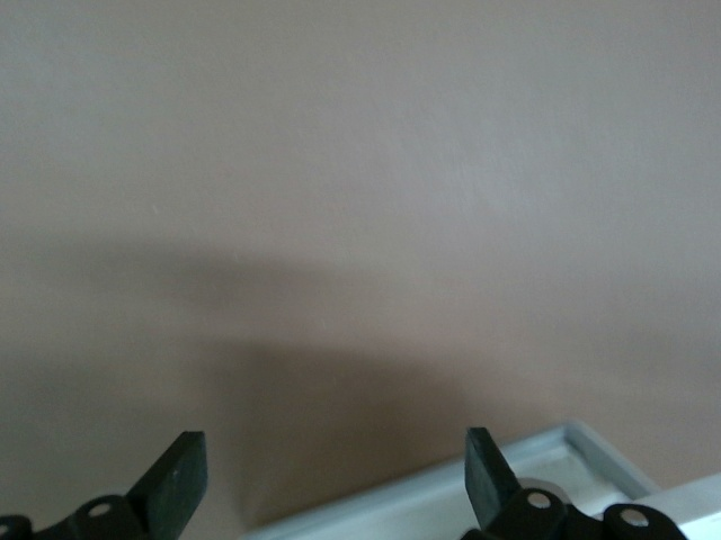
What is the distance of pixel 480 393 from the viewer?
33.5 cm

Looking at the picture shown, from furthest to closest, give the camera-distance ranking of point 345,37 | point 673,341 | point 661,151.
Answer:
1. point 673,341
2. point 661,151
3. point 345,37

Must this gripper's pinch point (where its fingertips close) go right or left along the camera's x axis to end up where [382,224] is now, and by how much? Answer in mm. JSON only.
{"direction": "right", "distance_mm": 23}

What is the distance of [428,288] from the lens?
1.047 feet

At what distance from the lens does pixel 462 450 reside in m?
0.342

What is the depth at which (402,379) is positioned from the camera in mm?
331

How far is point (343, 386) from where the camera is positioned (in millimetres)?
330

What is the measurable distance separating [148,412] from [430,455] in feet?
0.719

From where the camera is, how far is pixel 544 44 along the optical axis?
11.49 inches

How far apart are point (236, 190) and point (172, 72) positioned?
86 mm

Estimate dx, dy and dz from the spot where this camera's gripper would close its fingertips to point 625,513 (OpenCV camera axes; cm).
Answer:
(6.8, -0.9, -6.8)

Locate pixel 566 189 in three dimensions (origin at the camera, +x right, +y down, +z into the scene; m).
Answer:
(0.144, -0.061, 0.310)

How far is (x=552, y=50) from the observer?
0.961 feet

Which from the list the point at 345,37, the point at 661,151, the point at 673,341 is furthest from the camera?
the point at 673,341

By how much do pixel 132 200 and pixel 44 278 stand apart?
8.5 centimetres

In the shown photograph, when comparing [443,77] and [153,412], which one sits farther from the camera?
[153,412]

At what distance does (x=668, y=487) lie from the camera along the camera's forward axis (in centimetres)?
36.1

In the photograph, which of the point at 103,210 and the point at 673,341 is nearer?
the point at 103,210

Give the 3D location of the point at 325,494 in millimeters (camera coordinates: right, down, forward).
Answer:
(-31, 174, 344)

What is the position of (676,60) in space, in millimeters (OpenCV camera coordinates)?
(214, -147, 297)

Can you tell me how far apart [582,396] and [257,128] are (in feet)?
1.029

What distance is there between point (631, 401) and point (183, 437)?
337mm

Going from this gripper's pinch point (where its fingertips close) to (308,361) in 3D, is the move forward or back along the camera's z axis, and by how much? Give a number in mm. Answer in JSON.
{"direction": "forward", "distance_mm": 161}

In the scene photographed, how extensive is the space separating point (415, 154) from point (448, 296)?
0.104 meters

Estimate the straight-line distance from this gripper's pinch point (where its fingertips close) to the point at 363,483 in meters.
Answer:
0.207

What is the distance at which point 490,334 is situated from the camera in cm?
32.7

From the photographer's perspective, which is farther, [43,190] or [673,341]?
[673,341]
